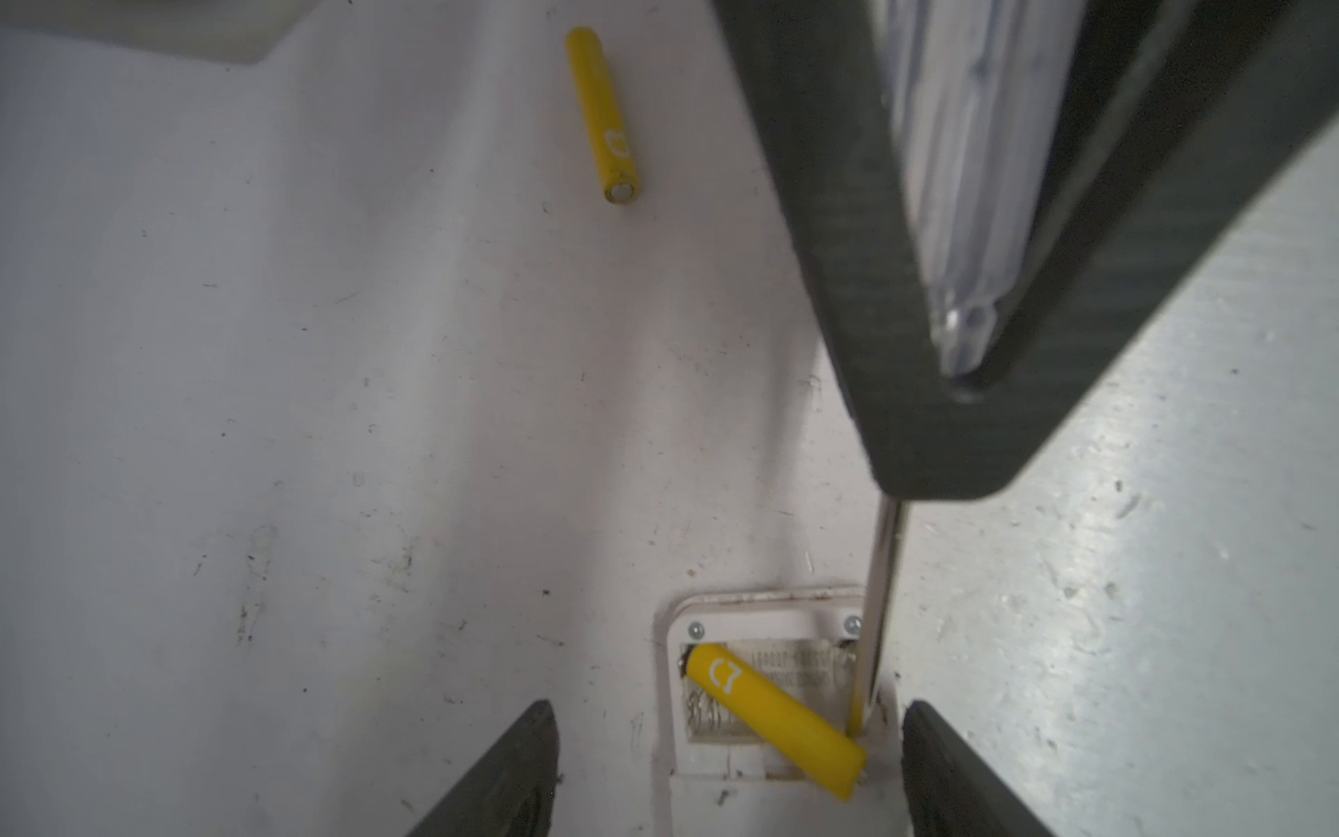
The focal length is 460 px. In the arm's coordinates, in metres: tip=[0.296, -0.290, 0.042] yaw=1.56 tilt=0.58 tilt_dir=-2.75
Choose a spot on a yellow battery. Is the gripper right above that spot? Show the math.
Yellow battery: pixel (792, 727)
Going straight down, the gripper lands at: (738, 686)
Error right in the image ≈ 0.013 m
Error up in the image ≈ -0.007 m
Image right, in the arm's axes = (cos(yaw), sin(yaw)) = (cos(1.56), sin(1.56)) = (0.011, 1.000)
Image up, in the arm's axes = (-sin(yaw), cos(yaw)) = (-1.000, 0.011)
Move = error right · image right + error up · image up = 0.013 · (0.011, 1.000) + (-0.007) · (-1.000, 0.011) = (0.007, 0.013) m
Goal = tip + move = (0.296, -0.290) + (0.007, 0.013) = (0.303, -0.277) m
Distance to move = √(0.007² + 0.013²) = 0.015 m
Lined up (within 0.02 m)? 0.015 < 0.02, so yes
